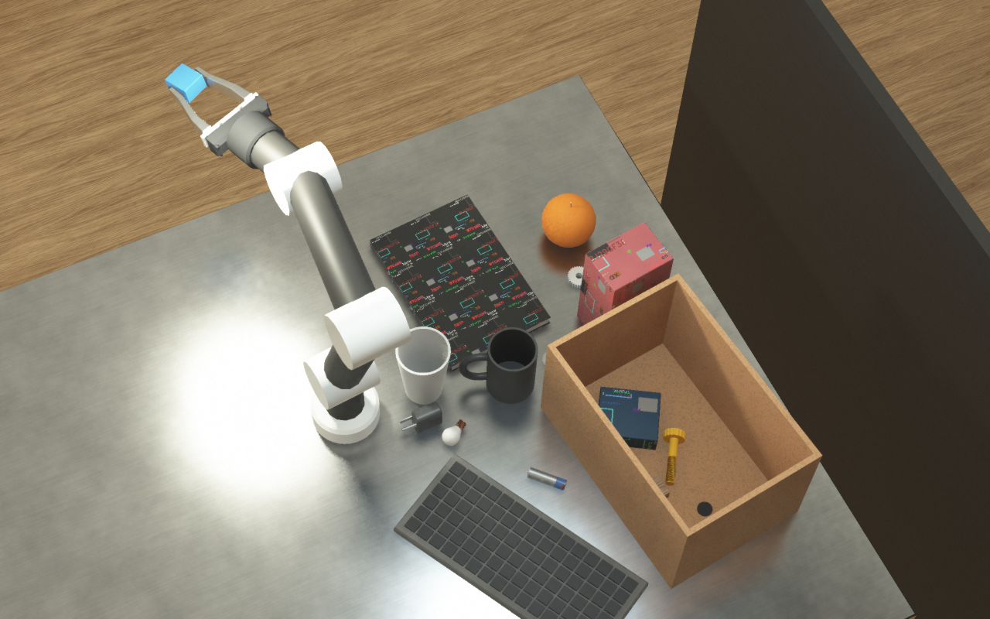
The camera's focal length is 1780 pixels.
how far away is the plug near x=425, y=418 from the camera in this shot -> 2.30 metres
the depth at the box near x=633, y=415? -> 2.32 metres
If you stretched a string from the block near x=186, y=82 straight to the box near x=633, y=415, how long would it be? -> 0.72 metres
